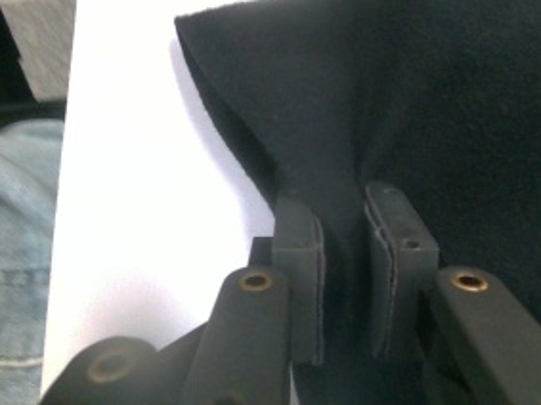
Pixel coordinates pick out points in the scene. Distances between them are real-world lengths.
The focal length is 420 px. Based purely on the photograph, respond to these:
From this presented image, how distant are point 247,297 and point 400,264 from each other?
2.8 cm

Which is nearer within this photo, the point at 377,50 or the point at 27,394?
the point at 377,50

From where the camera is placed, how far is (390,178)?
0.116 m

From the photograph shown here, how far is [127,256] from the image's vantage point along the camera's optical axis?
11.7 centimetres

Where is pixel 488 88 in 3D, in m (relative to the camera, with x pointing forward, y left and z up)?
(0.118, -0.065, 0.034)

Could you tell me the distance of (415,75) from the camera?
121 mm

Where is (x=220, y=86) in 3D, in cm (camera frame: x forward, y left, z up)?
(11.2, 1.3, 3.1)

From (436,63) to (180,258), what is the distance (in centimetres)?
9.4

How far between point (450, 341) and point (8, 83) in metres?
0.425

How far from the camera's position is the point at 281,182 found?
0.324 feet

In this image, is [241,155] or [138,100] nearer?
[241,155]

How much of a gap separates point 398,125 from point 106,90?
9.3 cm

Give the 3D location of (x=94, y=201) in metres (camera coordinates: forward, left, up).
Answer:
(0.123, 0.050, 0.000)

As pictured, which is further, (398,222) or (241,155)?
(241,155)

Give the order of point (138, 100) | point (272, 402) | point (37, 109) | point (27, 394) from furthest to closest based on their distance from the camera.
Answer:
point (37, 109)
point (27, 394)
point (138, 100)
point (272, 402)

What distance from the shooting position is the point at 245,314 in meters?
0.062

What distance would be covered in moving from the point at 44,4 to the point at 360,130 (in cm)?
123.9

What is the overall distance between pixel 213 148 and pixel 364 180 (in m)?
0.042

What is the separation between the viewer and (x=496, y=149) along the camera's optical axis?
4.57 inches

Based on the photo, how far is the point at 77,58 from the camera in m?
0.141

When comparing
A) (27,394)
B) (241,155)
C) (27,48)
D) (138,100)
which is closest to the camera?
(241,155)

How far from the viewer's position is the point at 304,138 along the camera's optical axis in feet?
0.355

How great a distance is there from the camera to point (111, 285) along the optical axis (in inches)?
4.50
